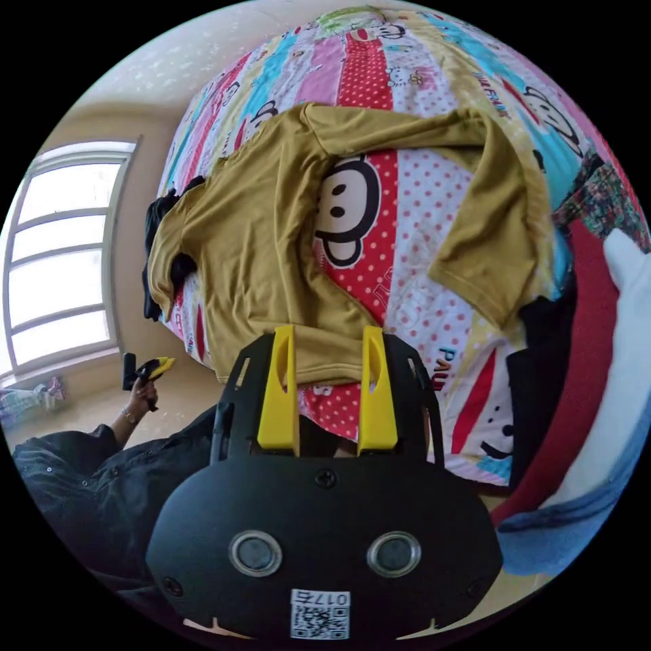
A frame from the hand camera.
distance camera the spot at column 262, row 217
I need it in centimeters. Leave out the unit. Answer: 31.6
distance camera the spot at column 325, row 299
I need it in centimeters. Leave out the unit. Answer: 26.7
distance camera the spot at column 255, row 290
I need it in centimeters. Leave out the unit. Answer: 34.6
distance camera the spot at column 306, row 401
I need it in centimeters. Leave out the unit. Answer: 31.1
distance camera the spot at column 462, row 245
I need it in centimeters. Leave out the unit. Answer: 16.9
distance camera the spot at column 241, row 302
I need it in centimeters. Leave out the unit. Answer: 37.8
